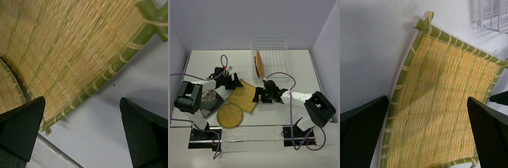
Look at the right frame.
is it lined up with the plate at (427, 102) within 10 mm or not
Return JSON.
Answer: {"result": false}
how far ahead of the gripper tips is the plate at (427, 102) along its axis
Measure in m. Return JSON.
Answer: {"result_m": 0.013}
